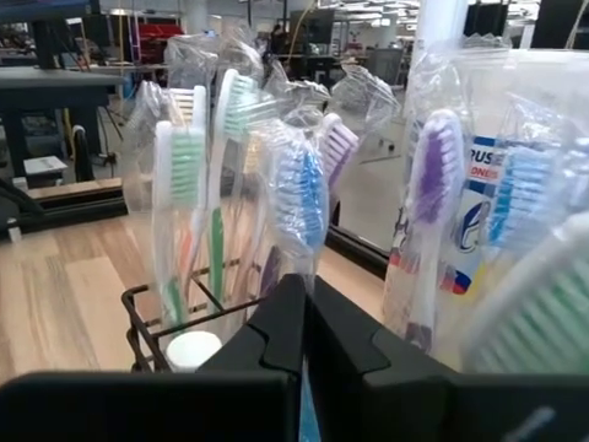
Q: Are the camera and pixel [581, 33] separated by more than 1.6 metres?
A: yes
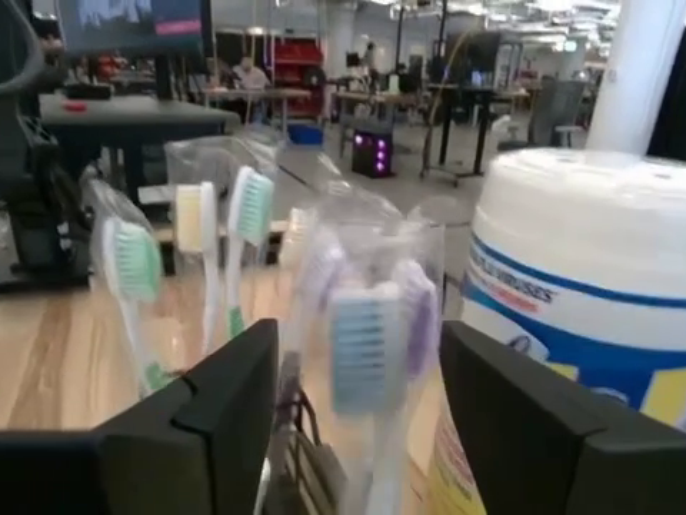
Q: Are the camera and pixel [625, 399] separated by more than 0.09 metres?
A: yes
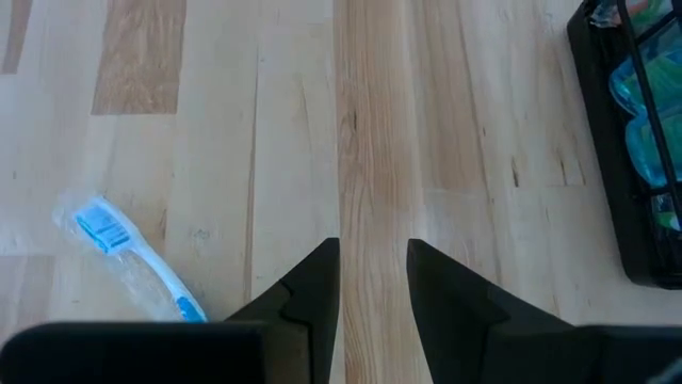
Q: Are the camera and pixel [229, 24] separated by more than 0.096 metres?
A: yes
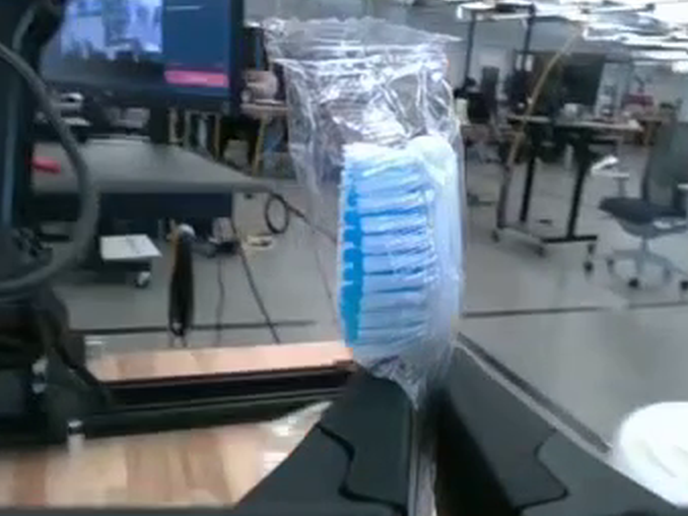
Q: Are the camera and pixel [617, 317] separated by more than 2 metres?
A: yes
